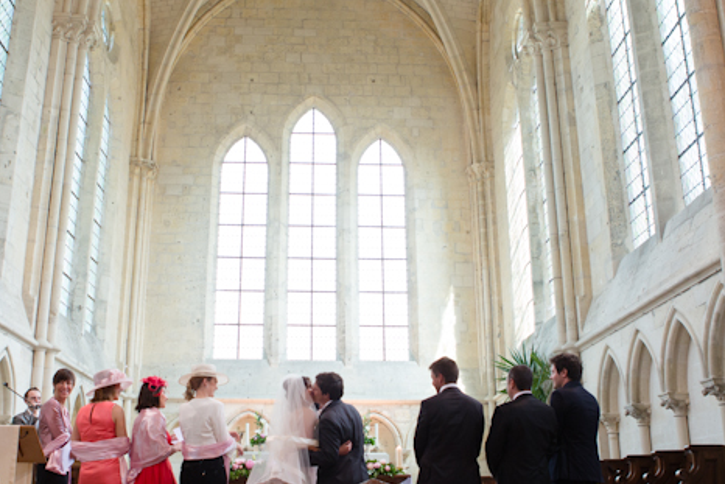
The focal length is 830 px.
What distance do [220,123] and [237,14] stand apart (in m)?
2.60

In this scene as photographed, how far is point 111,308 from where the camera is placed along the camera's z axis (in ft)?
49.4

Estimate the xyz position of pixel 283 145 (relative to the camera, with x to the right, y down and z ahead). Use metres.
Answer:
(-1.67, -2.04, 17.58)

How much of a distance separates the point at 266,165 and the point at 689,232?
10.4m

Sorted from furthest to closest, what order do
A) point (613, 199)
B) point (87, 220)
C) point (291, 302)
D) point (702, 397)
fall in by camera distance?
point (291, 302) → point (87, 220) → point (613, 199) → point (702, 397)

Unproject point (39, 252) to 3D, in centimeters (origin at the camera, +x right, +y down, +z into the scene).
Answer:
(-454, 15, 1147)

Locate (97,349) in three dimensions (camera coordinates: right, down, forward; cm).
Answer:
(-468, 189, 1441)

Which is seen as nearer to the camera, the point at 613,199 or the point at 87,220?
the point at 613,199

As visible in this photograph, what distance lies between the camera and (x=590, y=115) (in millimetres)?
12075

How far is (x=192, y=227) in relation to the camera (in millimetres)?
16924

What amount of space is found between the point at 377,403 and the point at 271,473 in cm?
1104

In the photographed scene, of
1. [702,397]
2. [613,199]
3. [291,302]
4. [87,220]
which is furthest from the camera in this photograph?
[291,302]

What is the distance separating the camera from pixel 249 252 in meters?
17.1

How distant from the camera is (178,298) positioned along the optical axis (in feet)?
54.1

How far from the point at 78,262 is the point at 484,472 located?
8.13 m

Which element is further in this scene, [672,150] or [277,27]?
[277,27]

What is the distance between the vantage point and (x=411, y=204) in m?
17.5

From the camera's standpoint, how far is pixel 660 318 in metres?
9.38

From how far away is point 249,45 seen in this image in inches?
715

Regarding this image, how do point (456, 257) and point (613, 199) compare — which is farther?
point (456, 257)

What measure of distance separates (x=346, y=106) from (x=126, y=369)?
7.15 m

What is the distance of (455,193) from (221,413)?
12.9 metres

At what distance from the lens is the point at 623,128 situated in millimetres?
11360
